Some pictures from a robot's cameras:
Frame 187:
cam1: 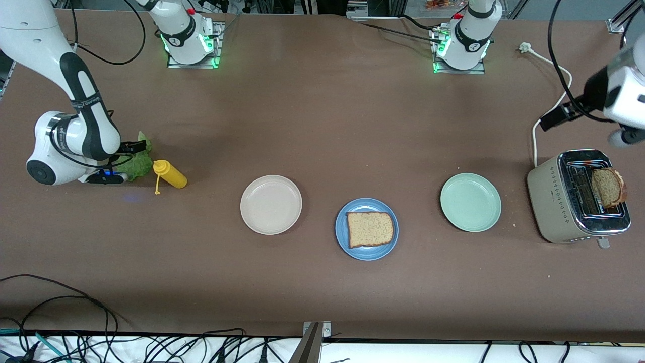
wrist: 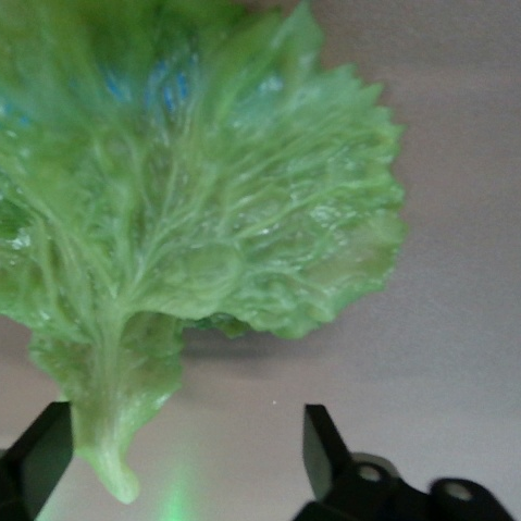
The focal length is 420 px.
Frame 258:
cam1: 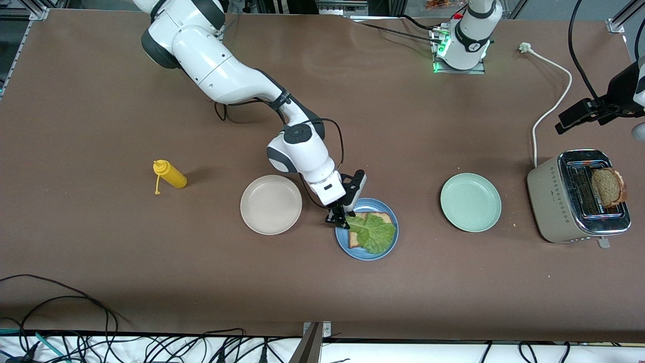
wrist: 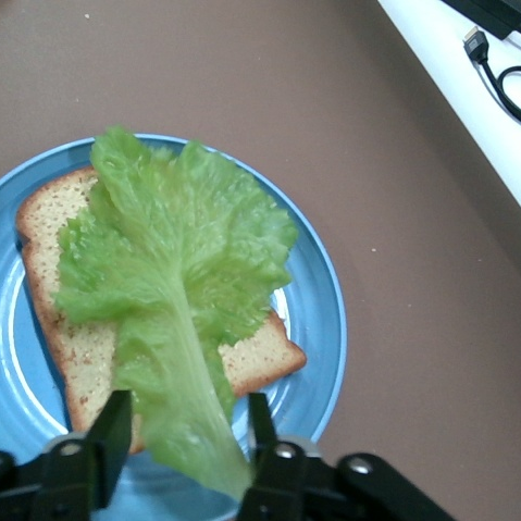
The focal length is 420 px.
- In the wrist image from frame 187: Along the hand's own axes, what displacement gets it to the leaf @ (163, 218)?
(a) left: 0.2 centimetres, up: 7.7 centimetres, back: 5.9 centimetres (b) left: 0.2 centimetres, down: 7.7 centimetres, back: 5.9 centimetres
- (a)
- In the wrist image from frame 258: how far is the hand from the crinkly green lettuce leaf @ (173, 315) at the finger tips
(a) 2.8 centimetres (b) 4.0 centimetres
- (b)
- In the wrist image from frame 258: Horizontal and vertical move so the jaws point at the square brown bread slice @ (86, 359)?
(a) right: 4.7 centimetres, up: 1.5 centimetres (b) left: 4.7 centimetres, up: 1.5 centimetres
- (b)
